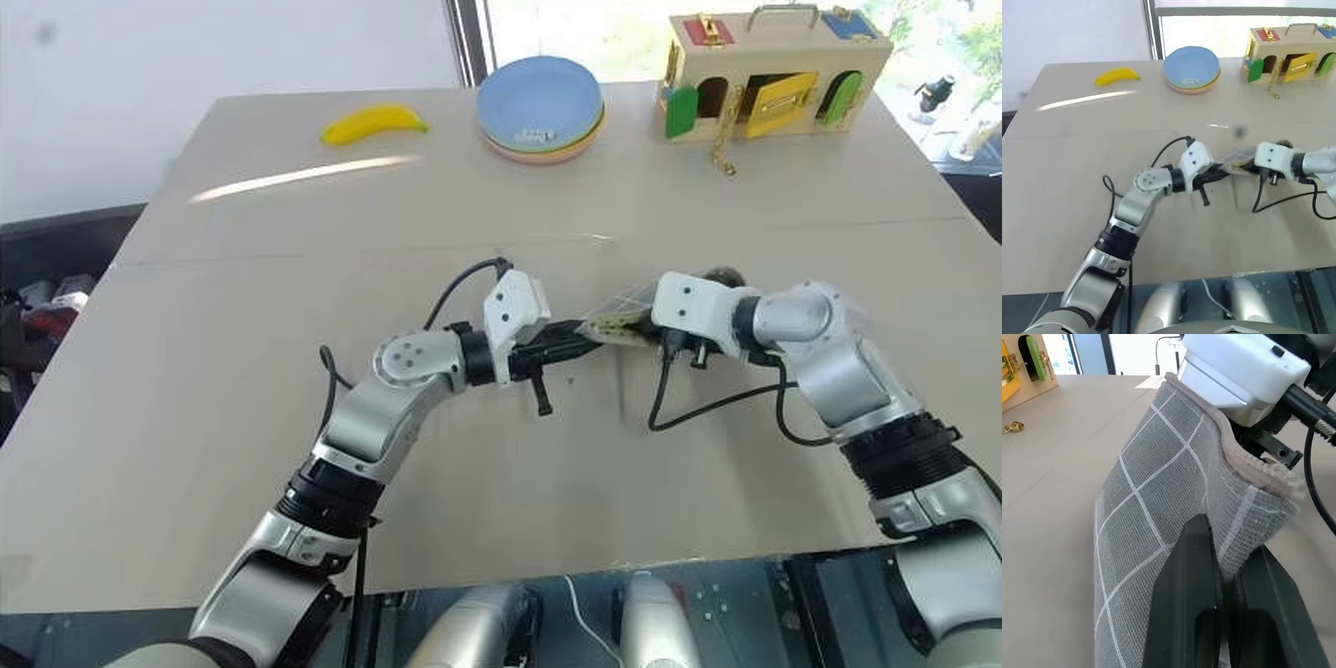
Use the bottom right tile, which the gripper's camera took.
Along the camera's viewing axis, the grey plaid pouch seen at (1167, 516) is 11.3 cm out.
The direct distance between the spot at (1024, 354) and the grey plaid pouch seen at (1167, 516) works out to 54.0 cm.
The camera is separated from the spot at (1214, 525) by 7.0 cm.
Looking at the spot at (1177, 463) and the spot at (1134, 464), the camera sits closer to the spot at (1177, 463).
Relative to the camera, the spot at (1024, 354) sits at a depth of 50.4 cm.
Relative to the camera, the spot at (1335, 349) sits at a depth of 13.8 cm.
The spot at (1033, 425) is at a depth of 42.2 cm.
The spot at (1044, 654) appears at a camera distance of 14.1 cm.
